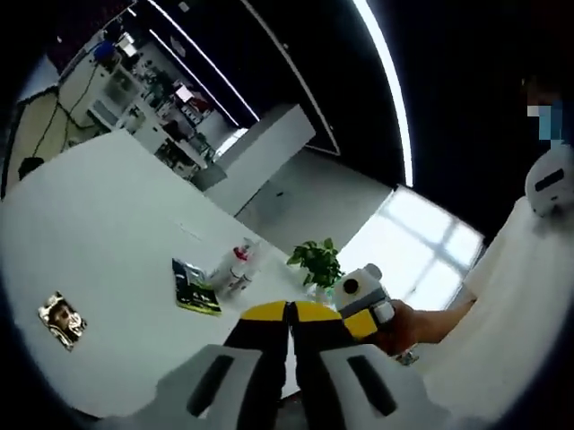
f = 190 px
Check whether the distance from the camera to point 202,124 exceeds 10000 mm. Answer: Nope
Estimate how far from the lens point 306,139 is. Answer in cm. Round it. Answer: 330
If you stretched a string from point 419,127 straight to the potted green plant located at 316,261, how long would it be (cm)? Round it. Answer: 203
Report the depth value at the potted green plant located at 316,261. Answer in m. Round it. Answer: 1.13
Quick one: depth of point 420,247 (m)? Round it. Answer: 2.14
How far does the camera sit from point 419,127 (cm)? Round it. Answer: 171
